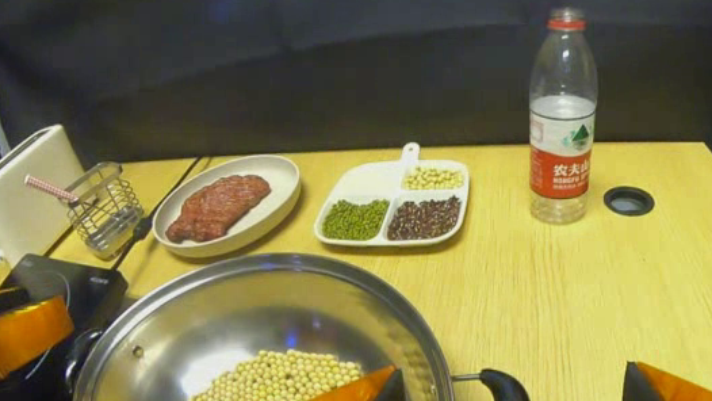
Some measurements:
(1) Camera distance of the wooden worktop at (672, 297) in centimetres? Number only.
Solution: 26.8
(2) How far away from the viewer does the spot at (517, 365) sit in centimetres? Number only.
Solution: 27.2
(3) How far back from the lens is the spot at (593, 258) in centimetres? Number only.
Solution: 33.6
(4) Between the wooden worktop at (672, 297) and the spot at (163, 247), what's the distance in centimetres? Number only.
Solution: 57.1
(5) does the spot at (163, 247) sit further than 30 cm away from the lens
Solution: Yep
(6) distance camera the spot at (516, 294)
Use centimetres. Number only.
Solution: 33.0
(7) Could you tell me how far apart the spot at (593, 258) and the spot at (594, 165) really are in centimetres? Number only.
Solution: 17.8
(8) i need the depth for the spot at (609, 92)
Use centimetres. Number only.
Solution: 44.6
